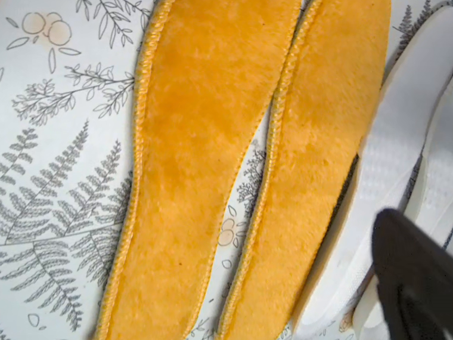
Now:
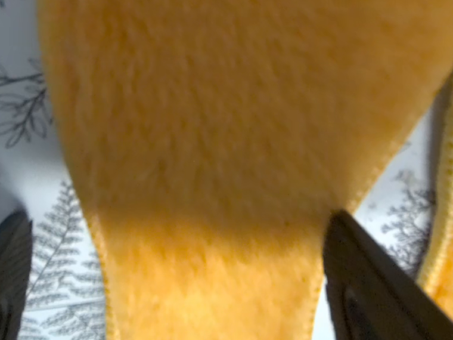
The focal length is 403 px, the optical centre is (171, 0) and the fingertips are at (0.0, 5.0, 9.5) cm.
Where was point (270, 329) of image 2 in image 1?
[204, 226]
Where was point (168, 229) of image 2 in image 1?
[171, 161]
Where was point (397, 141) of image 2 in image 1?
[256, 117]
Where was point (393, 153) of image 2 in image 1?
[254, 124]
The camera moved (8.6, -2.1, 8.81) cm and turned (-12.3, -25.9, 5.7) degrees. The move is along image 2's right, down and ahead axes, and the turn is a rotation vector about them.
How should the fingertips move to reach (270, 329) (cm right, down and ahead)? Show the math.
Same point in image 1: (204, 226)
Lens distortion: small
Corrected for the turn = (204, 226) rotated by (12.3, 25.9, -5.7) degrees = (417, 134)
Parallax in y = 134 - 329 = -195 px
Pixels from centre = 134 - 0 = 134 px
Depth = (focal length * move down - pixels from centre * move ahead) / parallax = (403 * (-2.1) - 134 * 8.81) / (-195) = (-846.3 - 1180.54) / (-195) = -2026.84 / (-195) = 10.4 cm
Right of the camera ≈ 2.6 cm
Down from the camera ≈ 8.0 cm
From the fingertips = (right, down, depth) - fingertips = (2.6, 8.0, 10.4) - (0.0, 5.0, 9.5) = (2.6, 3.0, 0.9) cm
If I closed now, would that point be between the fingertips? no
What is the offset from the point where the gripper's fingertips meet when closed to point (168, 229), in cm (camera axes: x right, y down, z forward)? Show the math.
Same point in image 1: (171, 161)
Lens distortion: small
Corrected for the turn = (171, 161) rotated by (12.3, 25.9, -5.7) degrees = (374, 68)
Parallax in x = 374 - 168 = 206 px
Pixels from centre = 374 - 171 = 203 px
Depth = (focal length * move right - pixels from centre * move ahead) / parallax = (403 * 8.6 - 203 * 8.81) / 206 = (3465.8 - 1788.43) / 206 = 1677.37 / 206 = 8.1 cm
Right of the camera ≈ 0.0 cm
Down from the camera ≈ 4.4 cm
From the fingertips = (right, down, depth) - fingertips = (0.0, 4.4, 8.1) - (0.0, 5.0, 9.5) = (0.0, -0.6, -1.4) cm
If I closed now, would that point be between the fingertips? maybe
